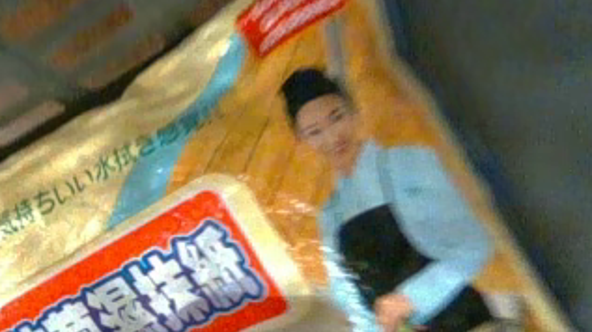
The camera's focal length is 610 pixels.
Does pixel (62, 245) sit beyond the 20 inches mark from the camera? (Y/N)
N
Estimate depth: pixel (559, 280).
7.2 inches
From where this photo was taken, how far away is pixel (96, 228)?
6.6 inches
Is the camera more than 9.8 inches away from pixel (576, 168)? (Y/N)
N
What's the camera's distance to pixel (570, 213)?
7.2 inches
For this image, determine the depth of pixel (542, 28).
7.3 inches
